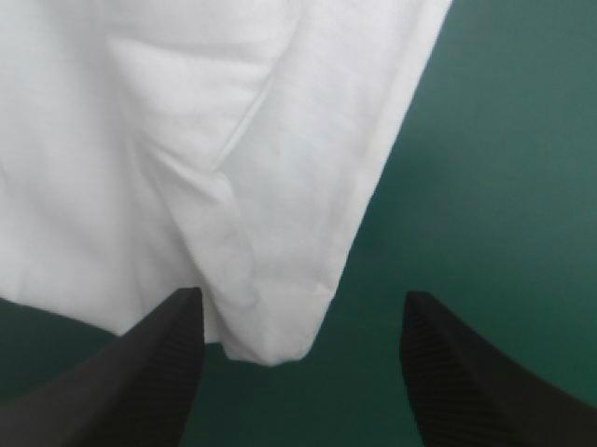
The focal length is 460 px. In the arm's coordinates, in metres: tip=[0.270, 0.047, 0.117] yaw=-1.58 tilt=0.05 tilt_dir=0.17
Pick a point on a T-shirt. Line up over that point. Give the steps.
T-shirt: pixel (271, 318)
Going straight down, the gripper lands at: (302, 266)
Error right in the picture ≈ -0.010 m
Error up in the picture ≈ -0.017 m
Picture right, in the arm's axes = (cos(yaw), sin(yaw)) = (cos(-1.58), sin(-1.58)) = (-0.009, -1.000)
Picture up, in the arm's axes = (-sin(yaw), cos(yaw)) = (1.000, -0.009)
Move = error right × picture right + error up × picture up = -0.010 × (-0.009, -1.000) + (-0.017) × (1.000, -0.009) = (-0.017, 0.010) m
New position = tip + move = (0.270, 0.047) + (-0.017, 0.010) = (0.253, 0.057) m
Distance to move = √((-0.017)² + 0.010²) = 0.01972 m
Already lined up (within 0.02 m)? 0.01972 < 0.02, so yes
